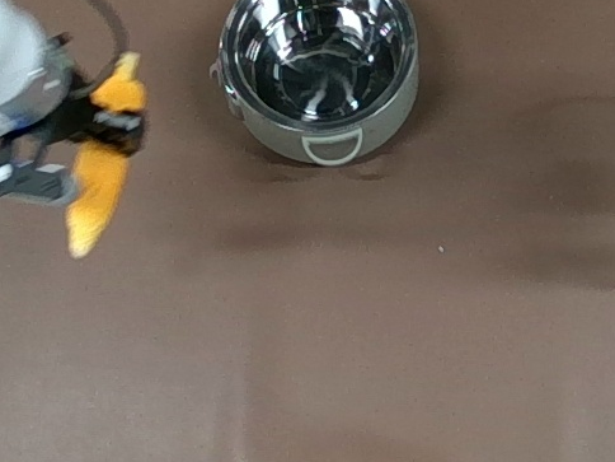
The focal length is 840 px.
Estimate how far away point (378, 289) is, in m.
1.050
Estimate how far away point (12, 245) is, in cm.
108.3
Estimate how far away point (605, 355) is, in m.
1.015
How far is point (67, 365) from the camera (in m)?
1.028
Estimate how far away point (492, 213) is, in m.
1.078
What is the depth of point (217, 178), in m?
1.108
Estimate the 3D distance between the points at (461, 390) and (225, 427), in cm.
28.5
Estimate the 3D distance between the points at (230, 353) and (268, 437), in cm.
10.9
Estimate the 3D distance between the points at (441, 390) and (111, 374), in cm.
40.3
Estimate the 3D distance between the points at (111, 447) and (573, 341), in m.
0.569
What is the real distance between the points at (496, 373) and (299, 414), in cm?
24.2
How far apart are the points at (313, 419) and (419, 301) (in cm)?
19.0
